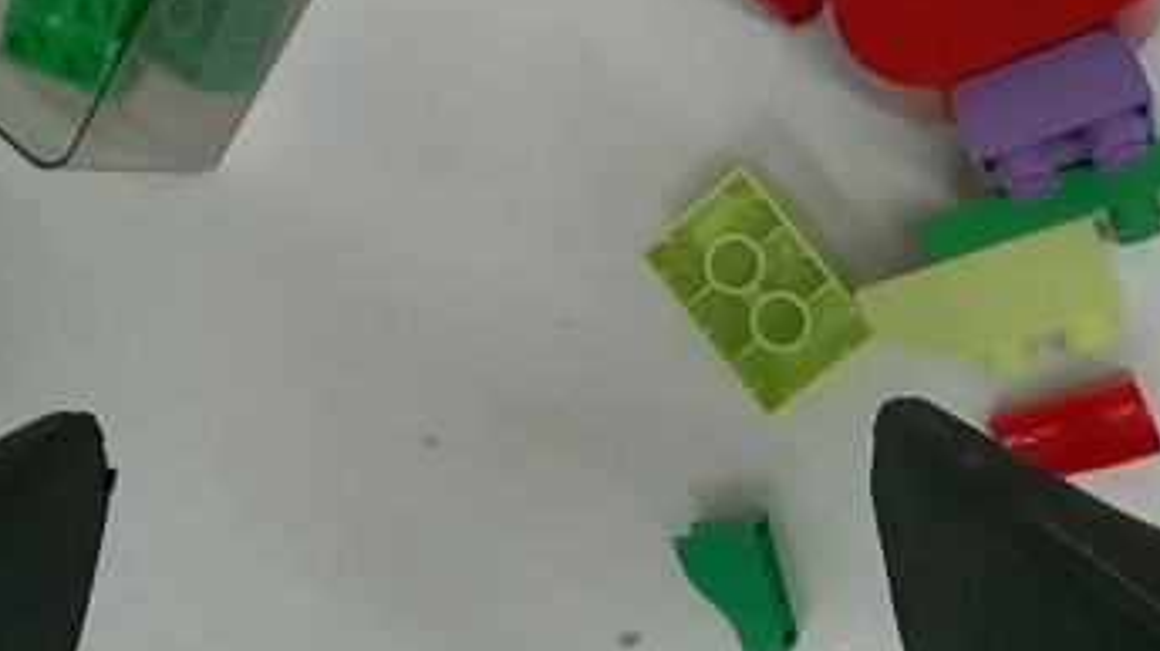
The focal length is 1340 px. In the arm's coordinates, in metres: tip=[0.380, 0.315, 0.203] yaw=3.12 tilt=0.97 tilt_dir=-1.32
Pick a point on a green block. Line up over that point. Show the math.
Green block: at (740, 268)
Spot straight below the gripper: (774, 376)
Offset right in the image ≈ -0.007 m
Offset up in the image ≈ 0.024 m
Image right, in the arm's axes = (cos(yaw), sin(yaw)) = (cos(3.12), sin(3.12)) = (-1.000, 0.022)
Image up, in the arm's axes = (-sin(yaw), cos(yaw)) = (-0.022, -1.000)
Move = offset right × image right + offset up × image up = -0.007 × (-1.000, 0.022) + 0.024 × (-0.022, -1.000) = (0.006, -0.024) m
Goal = tip + move = (0.380, 0.315) + (0.006, -0.024) = (0.386, 0.291) m
Length of the move = √(0.006² + (-0.024)²) = 0.025 m
Lined up already (within 0.02 m)? 0.025 ≥ 0.02, so no
